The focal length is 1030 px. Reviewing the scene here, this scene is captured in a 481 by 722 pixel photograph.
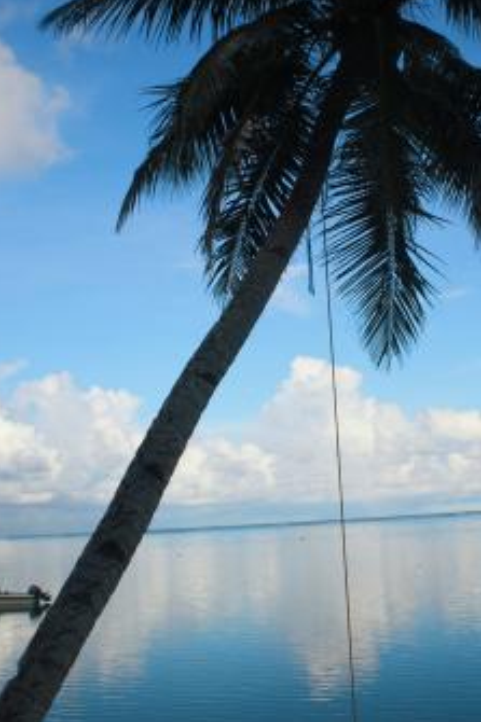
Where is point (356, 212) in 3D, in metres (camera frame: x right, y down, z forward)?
(1.27, -1.62, 11.06)

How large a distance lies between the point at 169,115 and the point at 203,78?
188cm

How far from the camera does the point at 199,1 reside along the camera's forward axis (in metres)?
9.91

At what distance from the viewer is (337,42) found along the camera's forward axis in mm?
9960

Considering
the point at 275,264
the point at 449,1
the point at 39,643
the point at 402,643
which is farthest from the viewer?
the point at 402,643

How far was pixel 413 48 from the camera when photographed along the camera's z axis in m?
9.87

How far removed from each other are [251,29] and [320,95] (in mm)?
1652

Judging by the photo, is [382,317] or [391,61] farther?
[382,317]

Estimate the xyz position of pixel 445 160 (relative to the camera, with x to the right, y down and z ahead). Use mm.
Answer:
(2104, -2062, 10378)

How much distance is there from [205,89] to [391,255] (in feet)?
11.8

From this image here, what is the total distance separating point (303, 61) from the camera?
33.9 feet

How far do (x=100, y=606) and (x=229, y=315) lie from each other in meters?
2.54

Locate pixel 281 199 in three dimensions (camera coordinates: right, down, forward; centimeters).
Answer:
(46, -180, 1131)

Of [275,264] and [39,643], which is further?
[275,264]

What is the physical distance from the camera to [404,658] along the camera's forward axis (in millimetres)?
35903

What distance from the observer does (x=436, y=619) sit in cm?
4690

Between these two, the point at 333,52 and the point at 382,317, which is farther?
the point at 382,317

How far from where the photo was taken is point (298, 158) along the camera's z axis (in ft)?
36.2

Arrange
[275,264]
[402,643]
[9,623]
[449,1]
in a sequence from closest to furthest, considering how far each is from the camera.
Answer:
[275,264], [449,1], [402,643], [9,623]

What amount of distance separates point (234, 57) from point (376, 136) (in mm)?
1548

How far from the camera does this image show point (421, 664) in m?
34.2

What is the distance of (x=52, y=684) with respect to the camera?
6.19 meters

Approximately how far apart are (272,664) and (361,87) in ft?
95.5
